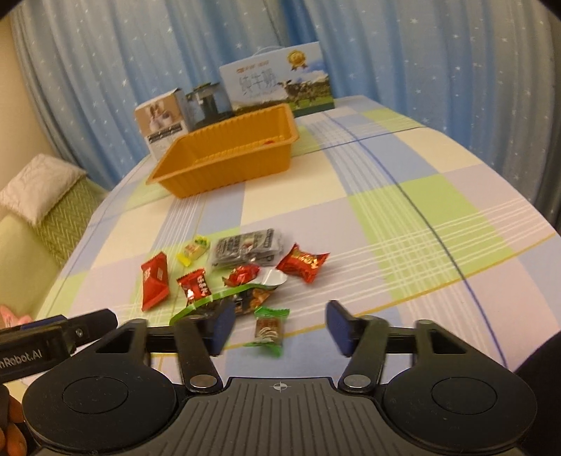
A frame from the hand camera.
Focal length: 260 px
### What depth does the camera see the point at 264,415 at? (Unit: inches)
1.8 in or so.

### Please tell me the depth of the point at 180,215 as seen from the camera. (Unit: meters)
I'd say 0.421 m.

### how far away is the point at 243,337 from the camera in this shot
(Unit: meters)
0.220 m, roughly.

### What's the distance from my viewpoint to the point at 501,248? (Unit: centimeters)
Close to 20.2 cm.

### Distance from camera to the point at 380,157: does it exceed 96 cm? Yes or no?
No.

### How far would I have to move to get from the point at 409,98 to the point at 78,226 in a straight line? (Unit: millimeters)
About 1552 mm, straight-line.

